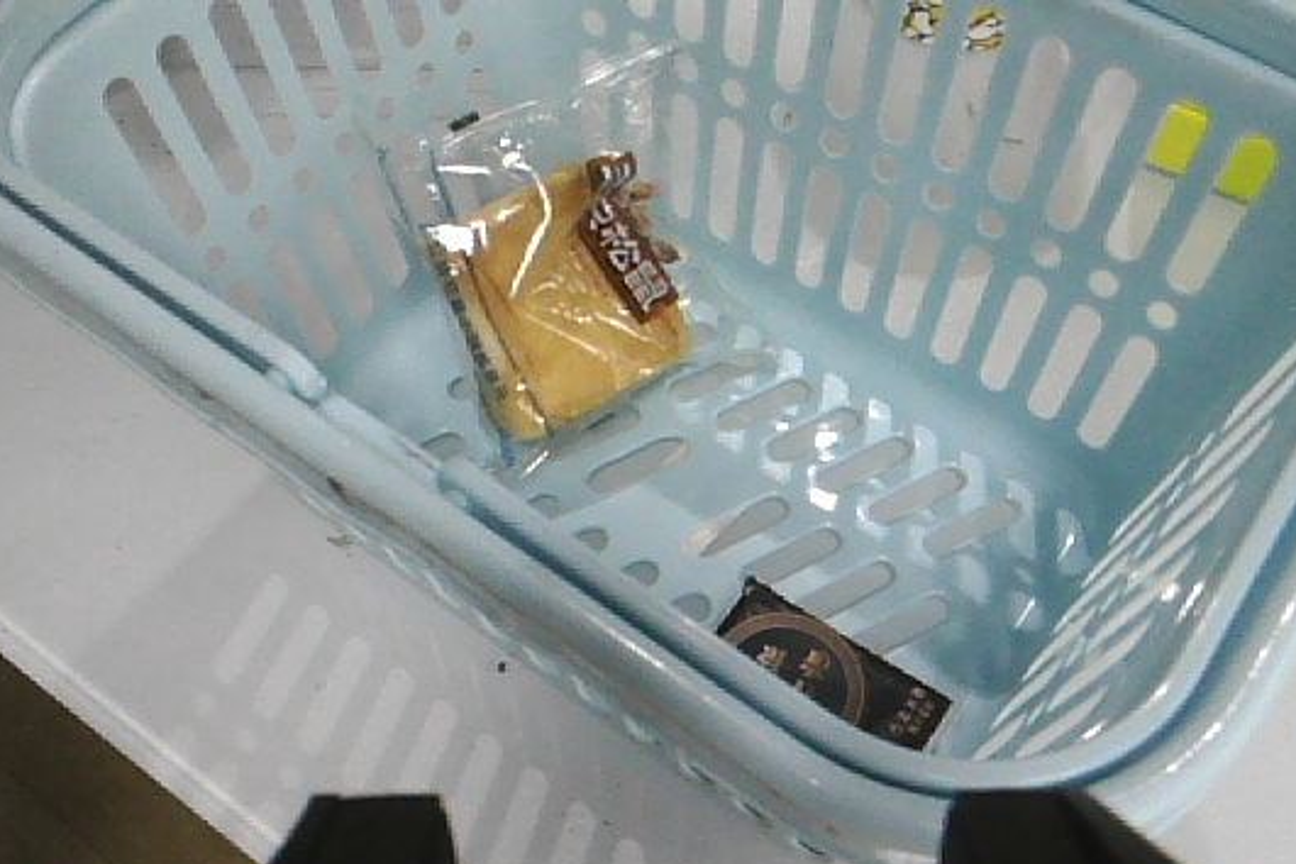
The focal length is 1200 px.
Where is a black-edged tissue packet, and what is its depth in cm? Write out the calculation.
Pixel: (794, 645)
Opposite edges: (733, 608), (933, 731)
Apparent size = sqrt((933 - 733)**2 + (731 - 608)**2) = 235 px
True size ~ 7.1 cm
Distance = focal length * true size / apparent size = 1200 * 7.1 / 235 = 36.3 cm
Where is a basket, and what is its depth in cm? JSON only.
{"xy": [1087, 364], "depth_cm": 38.6}
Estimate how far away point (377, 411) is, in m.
0.442
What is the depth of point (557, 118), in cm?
44.3
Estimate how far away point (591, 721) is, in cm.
39.6
